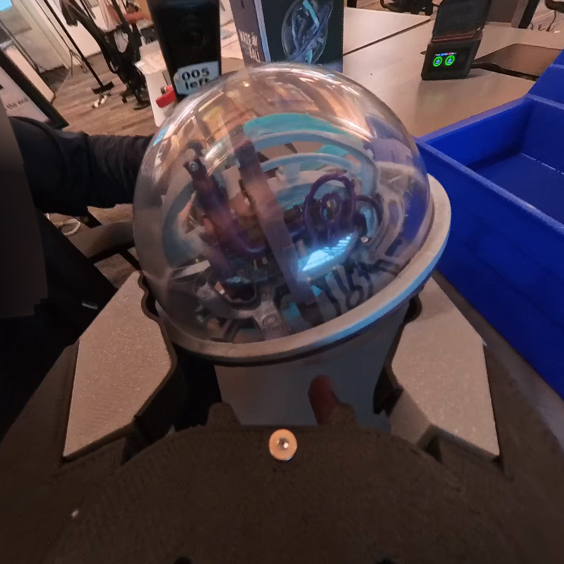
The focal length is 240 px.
If I'm looking through this camera, how far away is the dark printed box at (290, 30)? 43.8 centimeters.
Based on this photo, what's the distance between the dark sleeve at (91, 164) and the dark printed box at (290, 30)? 42.5 centimeters.
what is distance of the dark sleeve at (91, 164) to the camera 35.2 centimeters.
Not the pixel distance, the real one: how far is the spot at (383, 341) from the spot at (350, 3)? 348.1 centimeters.
Which one is closer up, the spot at (78, 251) or the spot at (528, 285)? The spot at (528, 285).
